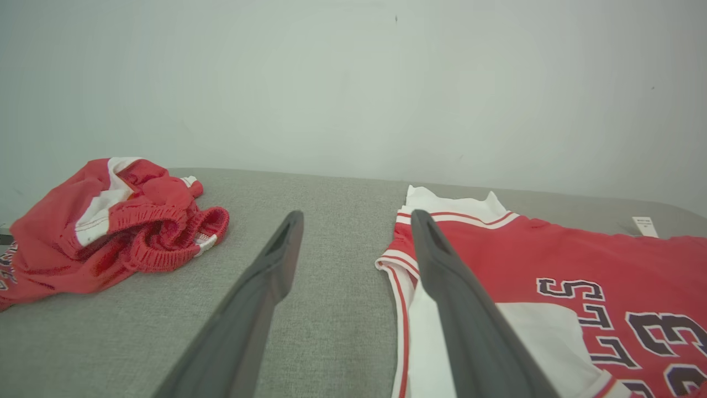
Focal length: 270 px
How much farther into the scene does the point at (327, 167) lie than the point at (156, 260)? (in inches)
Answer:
That's about 15.0in.
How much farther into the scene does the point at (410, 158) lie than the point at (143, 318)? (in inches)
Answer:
That's about 15.6in.
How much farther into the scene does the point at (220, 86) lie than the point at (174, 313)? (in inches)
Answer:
That's about 12.3in.
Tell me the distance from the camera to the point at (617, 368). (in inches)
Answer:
Approximately 7.1in.
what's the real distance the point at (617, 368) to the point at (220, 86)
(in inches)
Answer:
approx 26.1in
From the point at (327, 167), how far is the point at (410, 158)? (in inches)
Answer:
My estimate is 7.3in.
